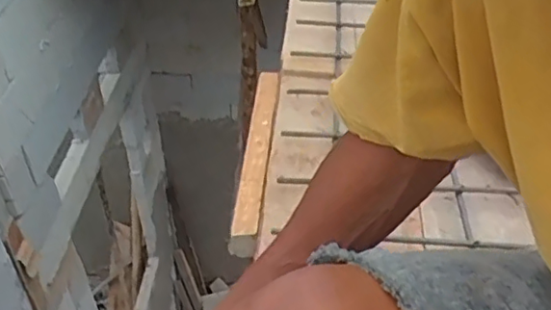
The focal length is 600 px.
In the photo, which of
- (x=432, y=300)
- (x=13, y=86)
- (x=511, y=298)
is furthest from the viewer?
(x=13, y=86)

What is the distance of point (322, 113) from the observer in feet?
3.80

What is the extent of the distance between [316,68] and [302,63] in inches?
1.25

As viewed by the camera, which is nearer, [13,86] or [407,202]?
[407,202]

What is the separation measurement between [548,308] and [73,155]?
8.735ft

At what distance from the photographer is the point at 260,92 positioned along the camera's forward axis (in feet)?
4.04

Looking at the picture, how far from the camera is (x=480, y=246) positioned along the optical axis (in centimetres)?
87.5

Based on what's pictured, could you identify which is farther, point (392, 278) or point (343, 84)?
point (343, 84)

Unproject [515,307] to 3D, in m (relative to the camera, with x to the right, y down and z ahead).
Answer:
(0.144, 0.091, 0.364)

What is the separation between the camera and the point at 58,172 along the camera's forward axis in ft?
8.47

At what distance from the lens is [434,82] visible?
382 mm

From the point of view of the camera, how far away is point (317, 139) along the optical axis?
1096mm

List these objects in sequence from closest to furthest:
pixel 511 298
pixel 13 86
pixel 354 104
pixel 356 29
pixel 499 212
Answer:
pixel 511 298, pixel 354 104, pixel 499 212, pixel 356 29, pixel 13 86

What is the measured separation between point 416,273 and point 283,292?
7.8 centimetres

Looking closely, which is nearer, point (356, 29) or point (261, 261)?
point (261, 261)

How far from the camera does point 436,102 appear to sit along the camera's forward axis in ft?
1.30

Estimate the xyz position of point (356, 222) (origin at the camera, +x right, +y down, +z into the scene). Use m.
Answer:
(0.066, 0.056, 0.493)

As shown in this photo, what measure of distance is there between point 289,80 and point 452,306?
3.160ft

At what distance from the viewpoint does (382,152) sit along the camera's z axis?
1.598 ft

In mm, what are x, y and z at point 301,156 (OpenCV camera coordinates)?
(47, 3, 1080)

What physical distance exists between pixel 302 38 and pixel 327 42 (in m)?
0.06

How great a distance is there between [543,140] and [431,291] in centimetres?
10.0

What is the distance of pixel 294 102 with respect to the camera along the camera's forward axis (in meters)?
1.22
